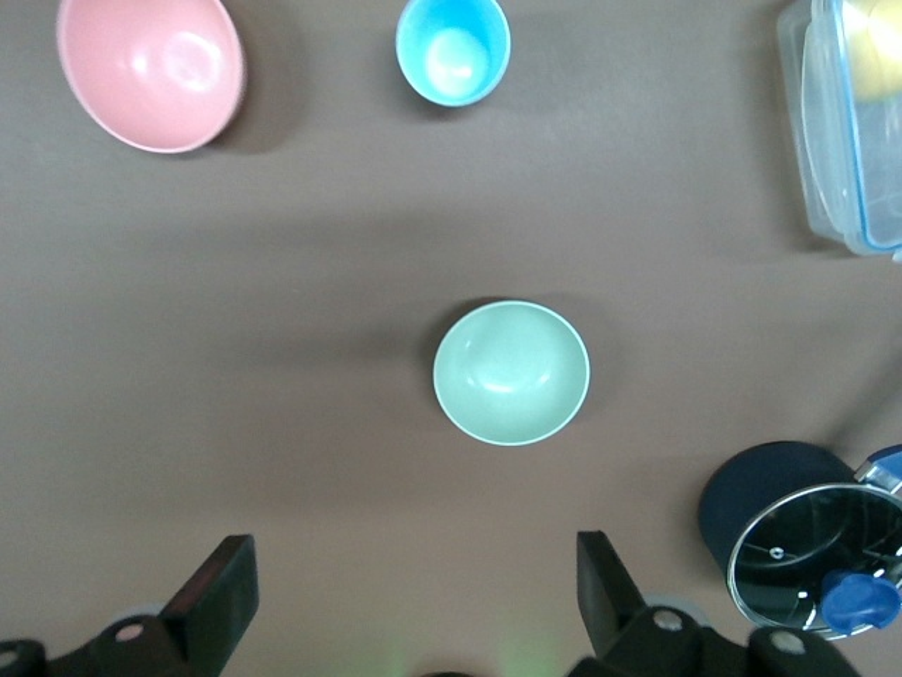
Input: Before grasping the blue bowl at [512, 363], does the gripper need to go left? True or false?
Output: false
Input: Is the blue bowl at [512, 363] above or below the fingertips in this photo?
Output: above
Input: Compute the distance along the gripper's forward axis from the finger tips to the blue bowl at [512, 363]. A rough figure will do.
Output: about 36 centimeters
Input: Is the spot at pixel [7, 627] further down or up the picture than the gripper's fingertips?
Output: down
